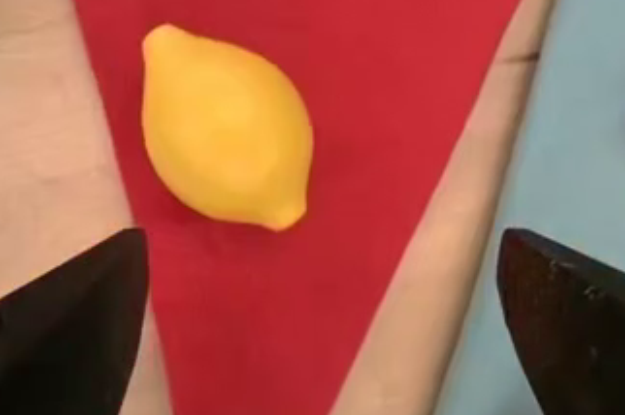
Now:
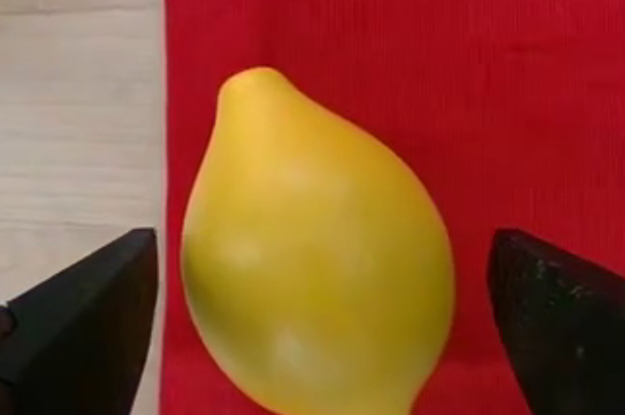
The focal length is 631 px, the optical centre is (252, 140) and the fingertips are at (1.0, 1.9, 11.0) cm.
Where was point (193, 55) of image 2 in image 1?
[101, 44]
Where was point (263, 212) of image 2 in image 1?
[190, 97]
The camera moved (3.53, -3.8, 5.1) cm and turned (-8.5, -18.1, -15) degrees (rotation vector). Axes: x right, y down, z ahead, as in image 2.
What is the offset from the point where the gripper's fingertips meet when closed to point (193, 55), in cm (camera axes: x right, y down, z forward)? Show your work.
Match in image 1: (101, 44)
Lens distortion: small
Corrected for the turn = (101, 44) rotated by (8.5, 18.1, 15) degrees = (343, -62)
Parallax in x = 343 - 193 = 150 px
Pixels from centre = 343 - 252 = 91 px
Depth = (focal length · move right - pixels from centre · move ahead) / parallax = (631 · 3.53 - 91 · 5.1) / 150 = (2227.43 - 464.1) / 150 = 1763.33 / 150 = 11.8 cm
Right of the camera = (x - centre x) · depth / focal length = (193 - 252) · 11.8 / 631 = -1.1 cm
Down from the camera = (y - centre y) · depth / focal length = (55 - 140) · 11.8 / 631 = -1.6 cm
Offset = (right, down, depth) - fingertips = (-1.1, -1.6, 11.8) - (1.0, 1.9, 11.0) = (-2.1, -3.5, 0.8) cm
Between the fingers? no
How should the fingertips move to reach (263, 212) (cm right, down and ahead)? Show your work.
Match in image 1: (190, 97)
Lens distortion: small
Corrected for the turn = (190, 97) rotated by (8.5, 18.1, 15) degrees = (418, 11)
Parallax in y = 11 - 212 = -201 px
Pixels from centre = 11 - 140 = -129 px
Depth = (focal length · move down - pixels from centre · move ahead) / parallax = (631 · (-3.8) - (-129) · 5.1) / (-201) = (-2397.8 - (-657.9)) / (-201) = -1739.9 / (-201) = 8.7 cm
Right of the camera = (x - centre x) · depth / focal length = (263 - 252) · 8.7 / 631 = 0.2 cm
Down from the camera = (y - centre y) · depth / focal length = (212 - 140) · 8.7 / 631 = 1.0 cm
Offset = (right, down, depth) - fingertips = (0.2, 1.0, 8.7) - (1.0, 1.9, 11.0) = (-0.8, -0.9, -2.3) cm
Between the fingers? maybe
